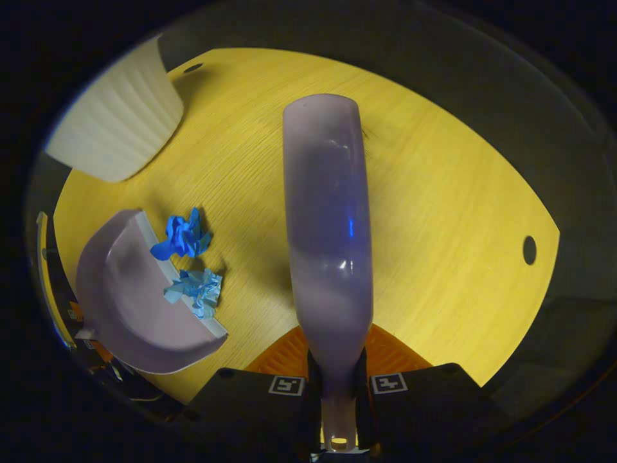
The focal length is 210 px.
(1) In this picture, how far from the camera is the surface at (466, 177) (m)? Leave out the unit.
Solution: 0.217
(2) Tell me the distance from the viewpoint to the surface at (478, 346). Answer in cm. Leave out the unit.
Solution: 17.8
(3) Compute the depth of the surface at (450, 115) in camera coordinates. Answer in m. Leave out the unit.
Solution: 0.236
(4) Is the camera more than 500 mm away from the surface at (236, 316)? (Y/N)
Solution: N
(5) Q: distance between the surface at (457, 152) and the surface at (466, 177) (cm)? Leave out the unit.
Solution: 4.6
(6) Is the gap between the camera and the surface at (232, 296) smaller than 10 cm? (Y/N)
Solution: N
